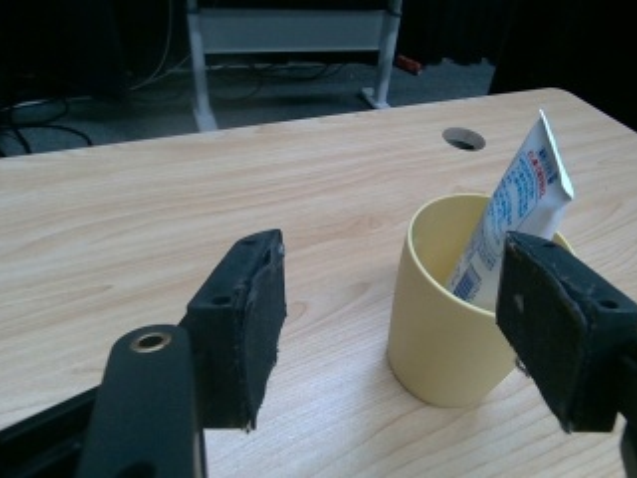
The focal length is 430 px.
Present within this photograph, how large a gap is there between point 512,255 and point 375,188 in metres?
0.309

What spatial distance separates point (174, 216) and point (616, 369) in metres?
0.328

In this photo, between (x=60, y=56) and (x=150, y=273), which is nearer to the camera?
(x=150, y=273)

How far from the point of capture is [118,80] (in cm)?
134.2

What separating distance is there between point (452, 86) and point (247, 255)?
2.208m

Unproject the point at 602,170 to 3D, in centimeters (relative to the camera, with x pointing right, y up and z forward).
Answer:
(31.5, 7.6, 45.4)

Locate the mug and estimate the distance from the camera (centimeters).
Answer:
(446, 319), 19.0 centimeters

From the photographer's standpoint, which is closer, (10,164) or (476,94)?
(10,164)

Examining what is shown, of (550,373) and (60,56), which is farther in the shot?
(60,56)

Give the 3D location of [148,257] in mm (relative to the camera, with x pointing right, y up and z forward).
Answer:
(-121, -14, 317)

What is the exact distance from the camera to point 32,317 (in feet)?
0.904

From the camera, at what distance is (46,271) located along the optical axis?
0.988 ft

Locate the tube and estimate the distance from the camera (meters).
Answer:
(524, 200), 0.175 meters

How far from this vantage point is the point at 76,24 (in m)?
1.277

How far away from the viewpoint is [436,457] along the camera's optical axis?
0.229 m

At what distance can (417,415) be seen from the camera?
0.245 meters

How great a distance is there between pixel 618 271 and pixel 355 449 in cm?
26.8

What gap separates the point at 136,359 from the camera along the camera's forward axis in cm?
6.3

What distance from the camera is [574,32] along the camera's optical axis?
112.7 centimetres
